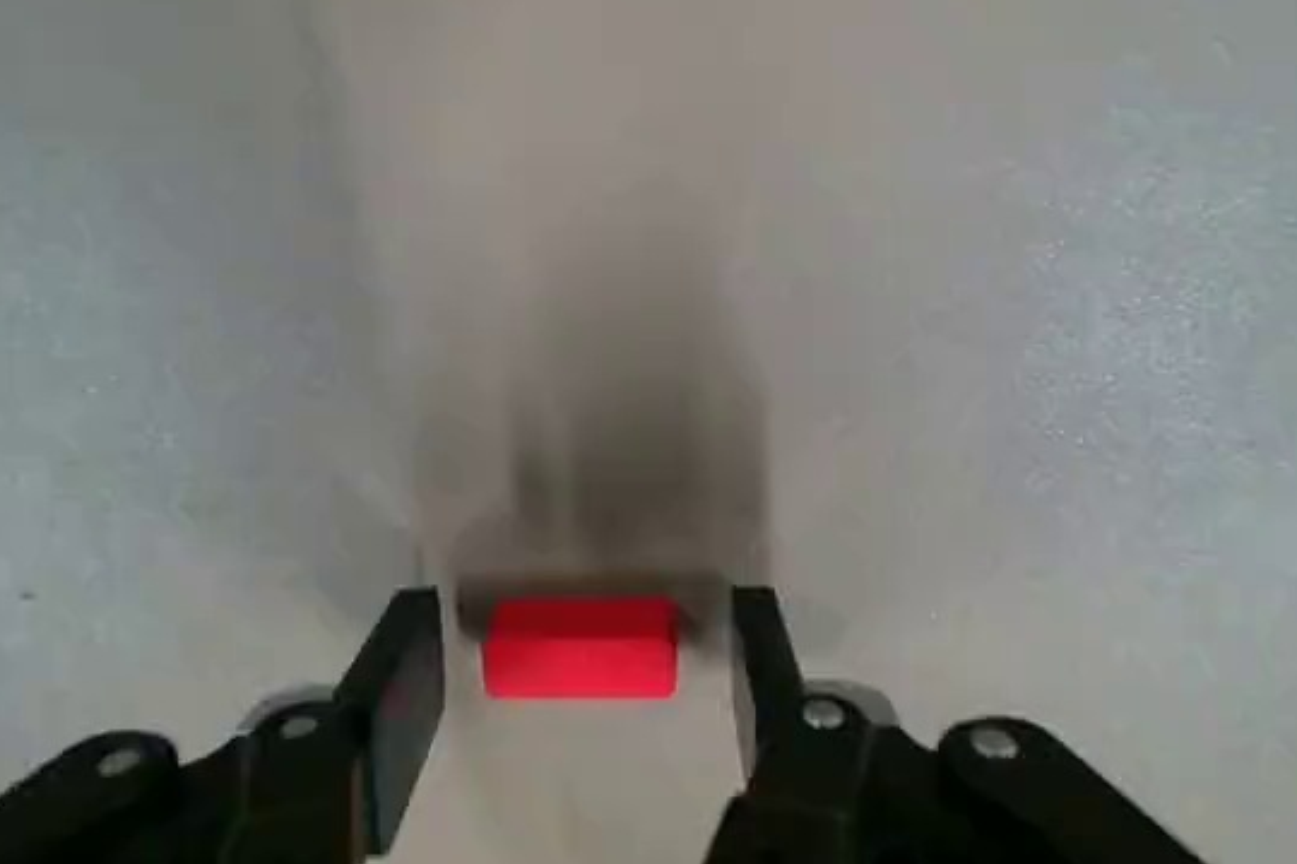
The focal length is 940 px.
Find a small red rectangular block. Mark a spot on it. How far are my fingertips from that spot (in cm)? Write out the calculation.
Where the fingertips would meet: at (592, 627), depth ≈ 15.6 cm
Small red rectangular block: at (552, 646), depth ≈ 15.2 cm
Ahead = object depth − fingertip depth = 15.2 − 15.6 = -0.4 cm
Right of the fingertips ≈ -0.6 cm
Down from the fingertips ≈ 0.2 cm
Distance = √(ahead² + right² + down²) = √((-0.4)² + (-0.6)² + 0.2²) = 0.7 cm
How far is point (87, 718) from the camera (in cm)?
17.0
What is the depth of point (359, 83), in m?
0.14
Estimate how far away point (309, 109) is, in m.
0.14
